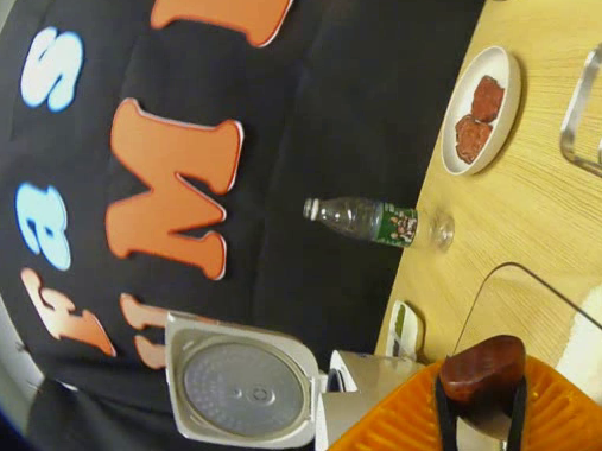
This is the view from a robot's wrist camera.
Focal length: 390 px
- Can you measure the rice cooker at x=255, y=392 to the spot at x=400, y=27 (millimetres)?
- Around 743 millimetres.
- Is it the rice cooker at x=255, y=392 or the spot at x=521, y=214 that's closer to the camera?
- The spot at x=521, y=214 is closer.
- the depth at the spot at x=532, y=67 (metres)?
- Depth: 0.353 metres.
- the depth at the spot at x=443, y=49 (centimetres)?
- Roughly 61.5 centimetres.
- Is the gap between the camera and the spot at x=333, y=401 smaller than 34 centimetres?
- yes
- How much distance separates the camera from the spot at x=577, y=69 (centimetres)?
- I'd estimate 26.7 centimetres.
